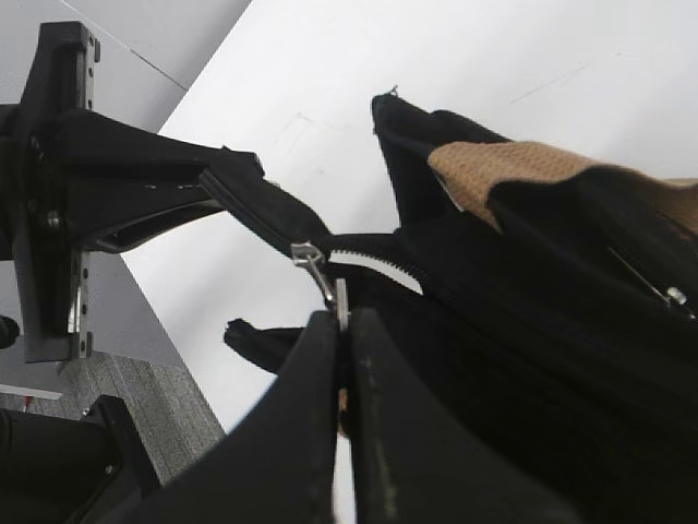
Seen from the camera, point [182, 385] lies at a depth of 1557 millimeters.
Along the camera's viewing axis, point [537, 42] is 395 millimeters out.
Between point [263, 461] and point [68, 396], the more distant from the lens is point [68, 396].
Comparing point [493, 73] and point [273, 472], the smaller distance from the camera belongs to point [273, 472].
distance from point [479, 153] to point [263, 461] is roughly 121 millimeters
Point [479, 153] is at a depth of 163 millimeters.
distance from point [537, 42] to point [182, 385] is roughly 1434 millimeters
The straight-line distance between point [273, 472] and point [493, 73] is 397 millimeters.
